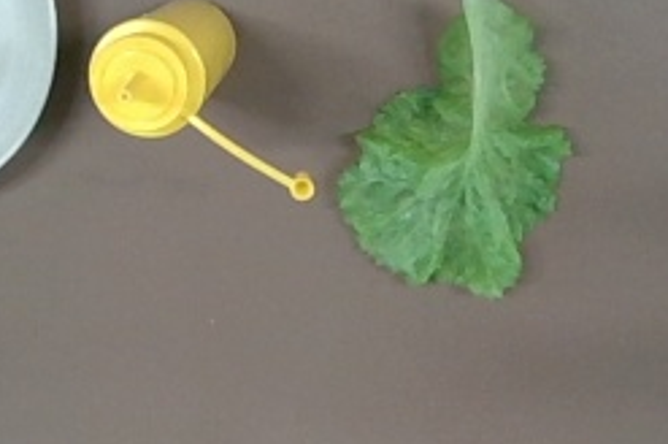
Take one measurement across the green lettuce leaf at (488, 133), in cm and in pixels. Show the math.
Physical size: about 13.8 cm
Opposite edges: (396, 269), (541, 57)
Size in the image = sqrt((541 - 396)^2 + (269 - 57)^2) = 257 px
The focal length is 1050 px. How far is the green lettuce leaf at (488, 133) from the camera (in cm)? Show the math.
Depth = focal length * physical size / size in the image = 1050 * 13.8 / 257 = 56.4 cm
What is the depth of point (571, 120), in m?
0.57
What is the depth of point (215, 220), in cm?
58.9
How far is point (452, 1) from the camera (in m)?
0.55
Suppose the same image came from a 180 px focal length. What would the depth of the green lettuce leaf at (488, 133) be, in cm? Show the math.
Depth = focal length * physical size / size in the image = 180 * 13.8 / 257 = 9.7 cm
